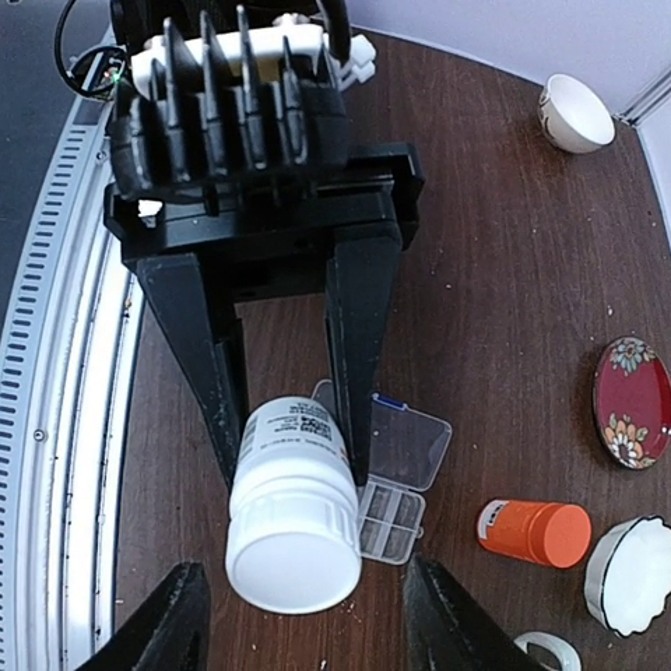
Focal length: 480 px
Input: Suppose a caption reads 'the orange bottle at 550,534 appears on the right side of the white bottle at 291,555'. Is the caption in error?
[A] yes
[B] no
Output: B
Input: Asked to hand over the right-hand one of the two as seen in the picture, which would you give, the orange bottle at 550,534 or the white bottle at 291,555?
[A] the white bottle
[B] the orange bottle
Output: B
Input: If the gripper always grabs whichever remaining object is closest to the camera, would it grab the orange bottle at 550,534 earlier than the white bottle at 291,555?
[A] yes
[B] no
Output: B
Input: If you set aside whichever of the orange bottle at 550,534 and the white bottle at 291,555 is farther from the camera, is the white bottle at 291,555 what remains?
[A] no
[B] yes
Output: B
